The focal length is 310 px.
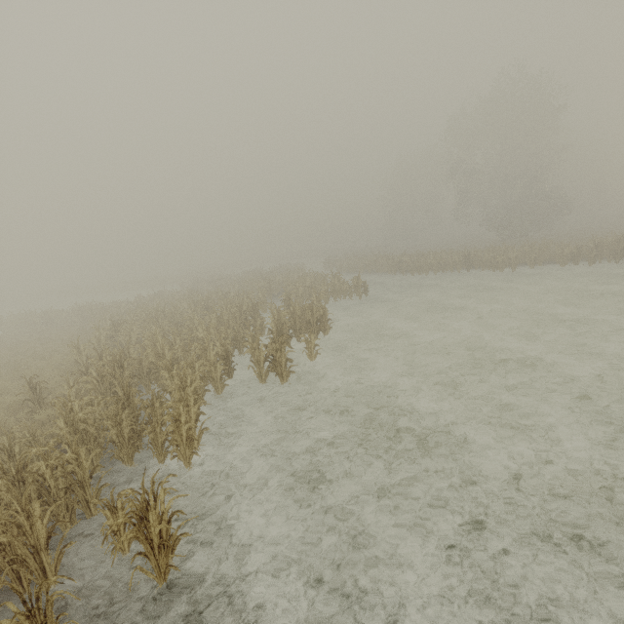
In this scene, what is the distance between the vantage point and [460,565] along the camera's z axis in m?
4.56

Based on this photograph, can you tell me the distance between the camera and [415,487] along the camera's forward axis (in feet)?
19.7

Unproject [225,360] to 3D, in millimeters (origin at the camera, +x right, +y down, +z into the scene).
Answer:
(-3163, 1769, 11438)

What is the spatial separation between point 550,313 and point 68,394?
59.3 ft

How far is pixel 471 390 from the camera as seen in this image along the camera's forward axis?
9.07m

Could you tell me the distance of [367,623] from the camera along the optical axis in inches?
158

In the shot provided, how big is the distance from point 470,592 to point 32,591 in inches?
258

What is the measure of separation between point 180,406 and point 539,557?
22.4 ft

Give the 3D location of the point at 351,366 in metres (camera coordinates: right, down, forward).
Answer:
(1.48, 2.03, 11.70)

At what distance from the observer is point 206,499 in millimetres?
6277

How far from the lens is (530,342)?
11.6 metres

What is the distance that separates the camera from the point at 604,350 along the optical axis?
405 inches

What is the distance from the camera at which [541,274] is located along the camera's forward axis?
72.3 feet

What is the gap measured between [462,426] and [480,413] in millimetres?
769

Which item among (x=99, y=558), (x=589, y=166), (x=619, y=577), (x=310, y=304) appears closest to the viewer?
(x=619, y=577)

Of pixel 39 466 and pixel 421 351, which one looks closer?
pixel 39 466

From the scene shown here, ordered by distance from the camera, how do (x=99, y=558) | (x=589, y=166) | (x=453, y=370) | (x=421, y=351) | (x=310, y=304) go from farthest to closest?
(x=589, y=166) > (x=310, y=304) > (x=421, y=351) > (x=453, y=370) > (x=99, y=558)

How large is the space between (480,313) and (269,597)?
15.0 m

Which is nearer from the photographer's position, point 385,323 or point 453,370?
point 453,370

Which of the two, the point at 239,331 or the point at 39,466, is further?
the point at 239,331
